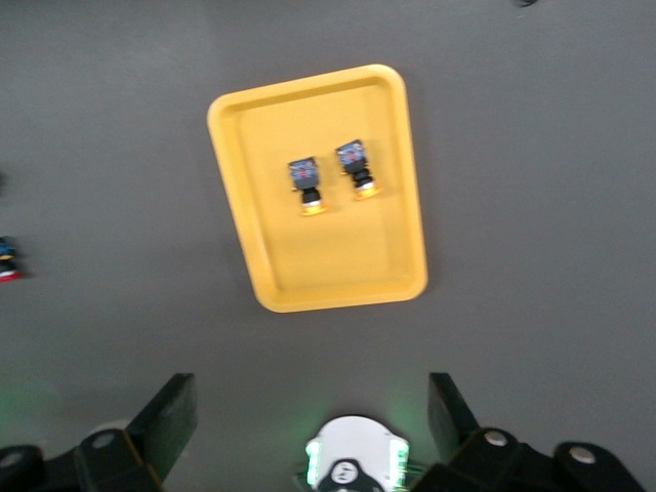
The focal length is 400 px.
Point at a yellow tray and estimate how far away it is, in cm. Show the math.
Location: (337, 256)
Edges: (301, 79), (343, 307)
Apparent span = sqrt((343 - 301)^2 + (307 - 79)^2) = 232 px
True span: about 33.3 cm
Distance = focal length * true span / apparent span = 400 * 33.3 / 232 = 57.4 cm
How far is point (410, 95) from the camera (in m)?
0.52
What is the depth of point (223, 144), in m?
0.55
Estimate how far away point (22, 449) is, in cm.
10.1
